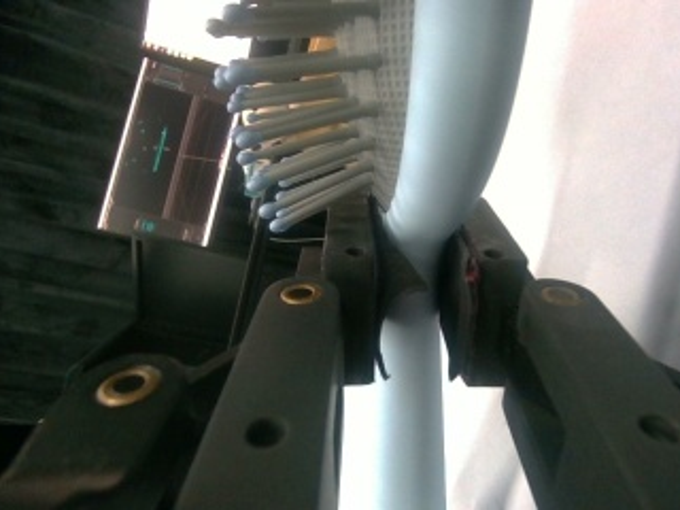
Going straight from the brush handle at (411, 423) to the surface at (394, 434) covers 0.5 cm.
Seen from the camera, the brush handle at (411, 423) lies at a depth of 10.1 cm.
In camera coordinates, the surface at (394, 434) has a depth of 10.2 cm.
